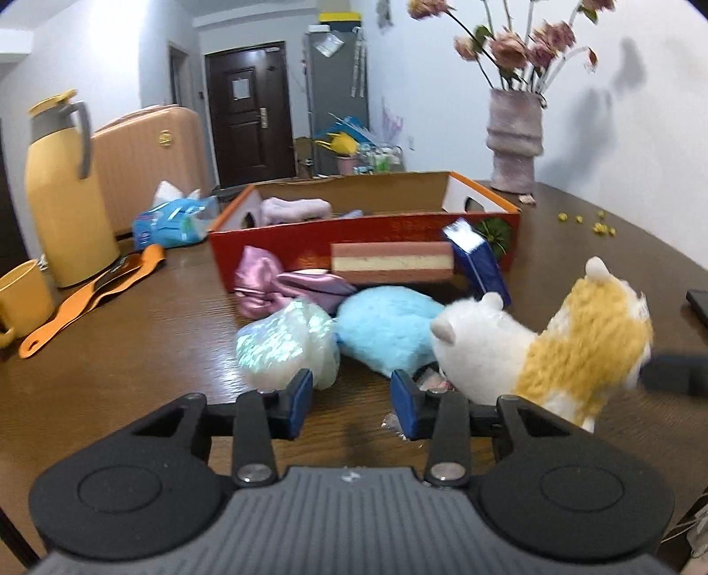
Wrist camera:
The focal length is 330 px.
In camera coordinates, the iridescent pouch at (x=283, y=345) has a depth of 18.4 centimeters.
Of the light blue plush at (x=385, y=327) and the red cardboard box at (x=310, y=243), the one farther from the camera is the red cardboard box.
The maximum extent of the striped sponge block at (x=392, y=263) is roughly 9.9 centimeters.
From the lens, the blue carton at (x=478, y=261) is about 24.7 centimeters away.
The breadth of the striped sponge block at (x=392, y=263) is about 3.3 centimeters.
